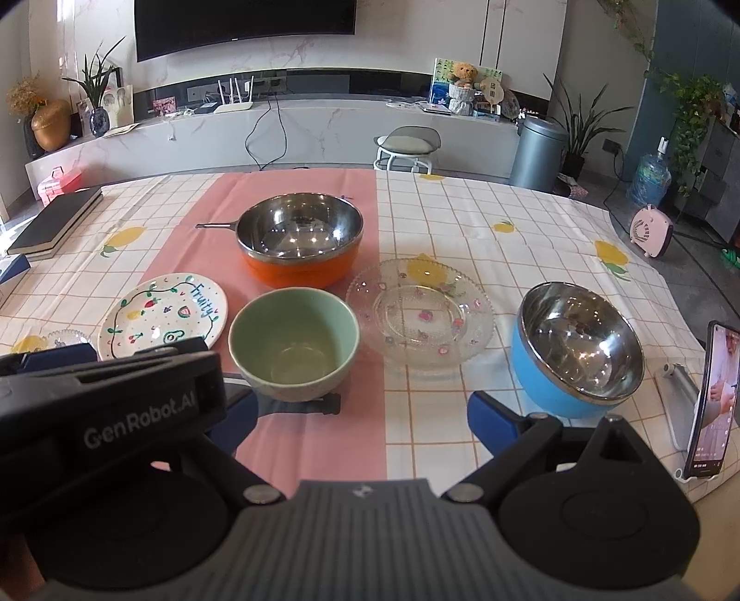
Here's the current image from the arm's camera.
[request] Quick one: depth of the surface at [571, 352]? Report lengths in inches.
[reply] 10.4
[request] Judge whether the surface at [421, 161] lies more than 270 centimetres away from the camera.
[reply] nope
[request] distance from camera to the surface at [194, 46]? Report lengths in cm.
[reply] 122.0
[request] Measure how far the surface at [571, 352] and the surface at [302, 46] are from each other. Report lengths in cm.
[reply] 185.4
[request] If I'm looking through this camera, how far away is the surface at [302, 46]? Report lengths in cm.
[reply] 137.6
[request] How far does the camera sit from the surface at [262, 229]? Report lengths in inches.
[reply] 13.5
